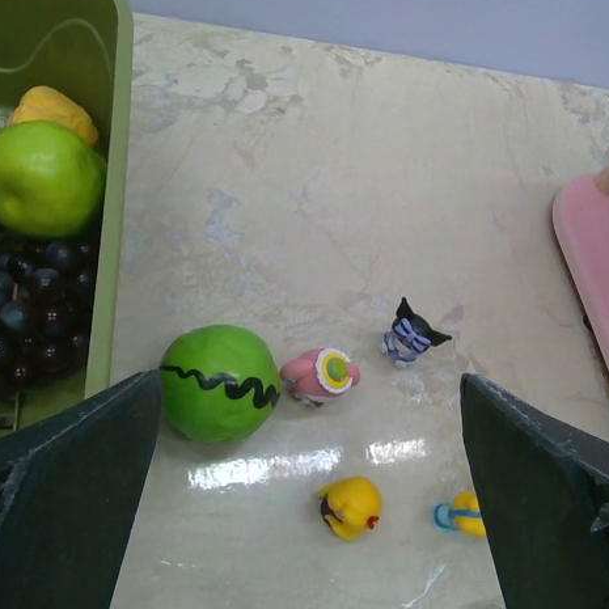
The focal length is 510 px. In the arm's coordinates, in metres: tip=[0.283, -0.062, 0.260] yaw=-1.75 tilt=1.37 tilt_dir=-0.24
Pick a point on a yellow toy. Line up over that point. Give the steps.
Yellow toy: at (350, 504)
Where the gripper would land: (219, 502)
Error right in the picture ~ 0.079 m
Error up in the picture ~ -0.005 m
Picture right, in the arm's axes = (cos(yaw), sin(yaw)) = (cos(-1.75), sin(-1.75)) = (-0.178, -0.984)
Picture up, in the arm's axes = (-sin(yaw), cos(yaw)) = (0.984, -0.178)
Move = error right * picture right + error up * picture up = 0.079 * (-0.178, -0.984) + (-0.005) * (0.984, -0.178) = (-0.019, -0.077) m
New position = tip + move = (0.283, -0.062) + (-0.019, -0.077) = (0.264, -0.139) m
Distance to move = sqrt((-0.019)**2 + (-0.077)**2) = 0.079 m
Lined up to begin with (within 0.02 m)? 0.079 >= 0.02, so no
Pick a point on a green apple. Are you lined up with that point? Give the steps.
Green apple: at (38, 173)
Where the gripper would land: (219, 502)
Error right in the picture ~ -0.133 m
Error up in the picture ~ 0.156 m
Picture right, in the arm's axes = (cos(yaw), sin(yaw)) = (cos(-1.75), sin(-1.75)) = (-0.178, -0.984)
Picture up, in the arm's axes = (-sin(yaw), cos(yaw)) = (0.984, -0.178)
Move = error right * picture right + error up * picture up = -0.133 * (-0.178, -0.984) + 0.156 * (0.984, -0.178) = (0.177, 0.103) m
New position = tip + move = (0.283, -0.062) + (0.177, 0.103) = (0.460, 0.041) m
Distance to move = sqrt(0.177**2 + 0.103**2) = 0.205 m
Lined up (within 0.02 m)? 0.205 >= 0.02, so no
